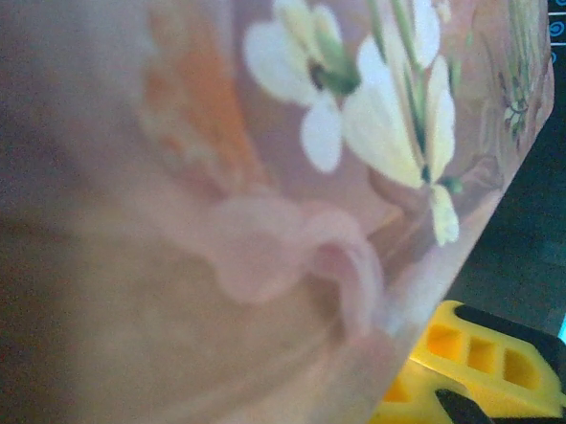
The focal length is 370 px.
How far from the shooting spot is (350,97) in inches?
2.22

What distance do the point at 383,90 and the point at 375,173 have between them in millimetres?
14

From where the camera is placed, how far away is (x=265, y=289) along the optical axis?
4.6 cm

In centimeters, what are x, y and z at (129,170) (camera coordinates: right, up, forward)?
(-1.6, 0.4, 3.9)

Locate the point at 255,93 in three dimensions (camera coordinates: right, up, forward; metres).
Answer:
(-0.004, 0.015, 0.047)

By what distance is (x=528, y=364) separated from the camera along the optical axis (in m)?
0.115

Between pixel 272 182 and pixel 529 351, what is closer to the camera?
pixel 272 182

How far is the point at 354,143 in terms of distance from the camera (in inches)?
2.27

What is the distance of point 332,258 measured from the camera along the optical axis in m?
0.054

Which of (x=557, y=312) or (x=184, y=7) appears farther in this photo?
(x=557, y=312)

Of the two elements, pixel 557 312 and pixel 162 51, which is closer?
pixel 162 51

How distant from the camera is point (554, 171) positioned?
52.8cm

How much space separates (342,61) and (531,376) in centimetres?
11.7

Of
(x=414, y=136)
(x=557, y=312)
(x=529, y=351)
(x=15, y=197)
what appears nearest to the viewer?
(x=15, y=197)

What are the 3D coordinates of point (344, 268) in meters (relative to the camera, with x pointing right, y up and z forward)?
(0.009, -0.008, 0.055)

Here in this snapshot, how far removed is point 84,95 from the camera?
0.121 feet

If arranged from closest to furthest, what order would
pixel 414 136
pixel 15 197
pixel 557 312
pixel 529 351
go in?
pixel 15 197 → pixel 414 136 → pixel 529 351 → pixel 557 312

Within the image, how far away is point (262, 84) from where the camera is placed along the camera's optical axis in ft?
0.157

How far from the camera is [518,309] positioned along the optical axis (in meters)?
0.607

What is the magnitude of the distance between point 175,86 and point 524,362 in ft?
0.429

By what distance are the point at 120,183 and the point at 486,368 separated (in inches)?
5.00

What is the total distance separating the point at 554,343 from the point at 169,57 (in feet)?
0.469

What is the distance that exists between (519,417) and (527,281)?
1.889 feet
